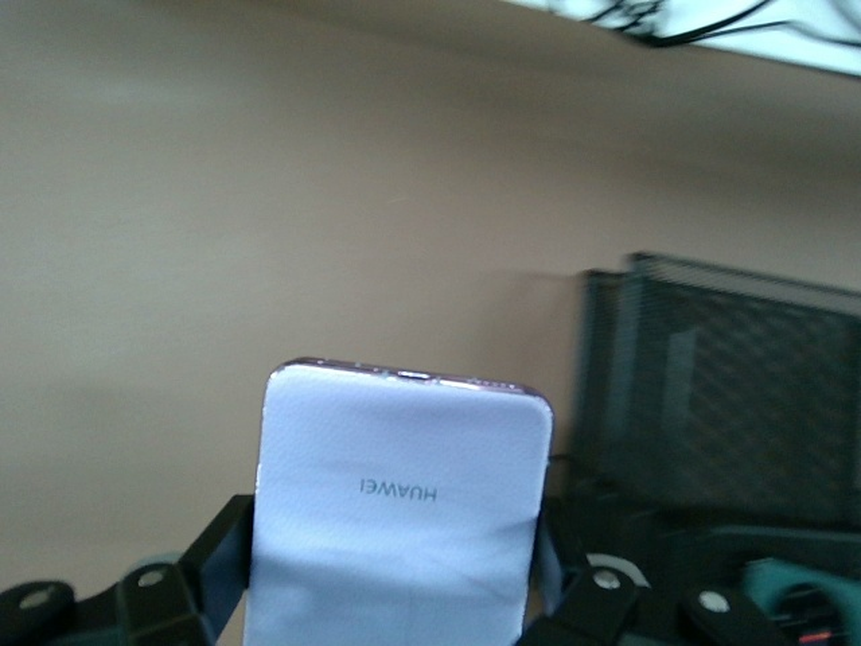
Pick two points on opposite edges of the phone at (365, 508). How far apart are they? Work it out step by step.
Actual span ~ 7.0 cm
Endpoints: (256, 499), (535, 523)
Span in the image = sqrt((535 - 256)**2 + (523 - 499)**2) = 280 px
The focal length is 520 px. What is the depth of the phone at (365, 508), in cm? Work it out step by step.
Distance from the camera = focal length * actual span / span in the image = 520 * 7.0 / 280 = 13.0 cm
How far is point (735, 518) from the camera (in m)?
0.234
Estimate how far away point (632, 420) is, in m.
0.313
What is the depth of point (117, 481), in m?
0.321
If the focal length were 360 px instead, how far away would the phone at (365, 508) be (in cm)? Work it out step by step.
Distance from the camera = focal length * actual span / span in the image = 360 * 7.0 / 280 = 9.0 cm
